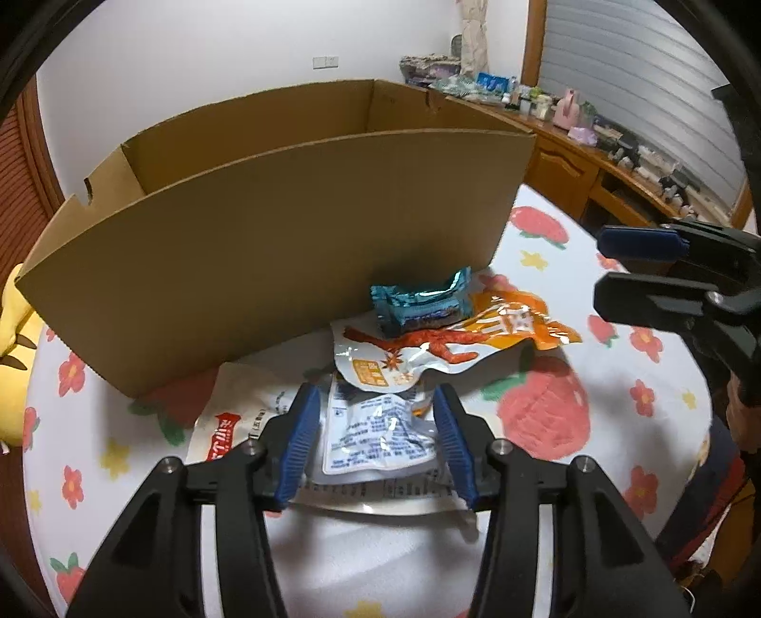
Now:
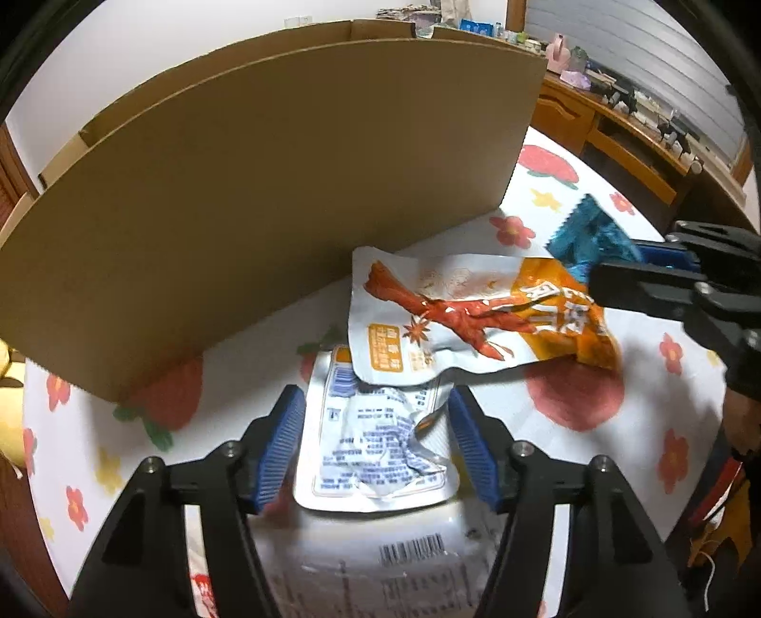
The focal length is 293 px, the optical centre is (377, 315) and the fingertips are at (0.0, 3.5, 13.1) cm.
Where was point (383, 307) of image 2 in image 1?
[362, 348]
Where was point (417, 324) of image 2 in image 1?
[392, 358]
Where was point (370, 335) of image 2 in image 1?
[354, 366]
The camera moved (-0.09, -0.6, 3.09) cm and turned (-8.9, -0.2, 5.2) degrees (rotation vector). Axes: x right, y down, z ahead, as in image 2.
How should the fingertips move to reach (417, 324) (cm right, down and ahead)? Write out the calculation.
Match in image 1: (392, 358)
Lens distortion: too large to triangulate
Estimated depth ≈ 14.1 cm
Right of the camera = (x - centre x) × depth / focal length = (417 - 377) × 14.1 / 293 = 1.9 cm
Down from the camera = (y - centre y) × depth / focal length = (324 - 315) × 14.1 / 293 = 0.4 cm
From the fingertips = (right, down, depth) - fingertips = (1.9, 0.4, 14.1) - (0.0, 3.5, 13.1) = (1.9, -3.1, 1.0) cm
Between the fingers? no
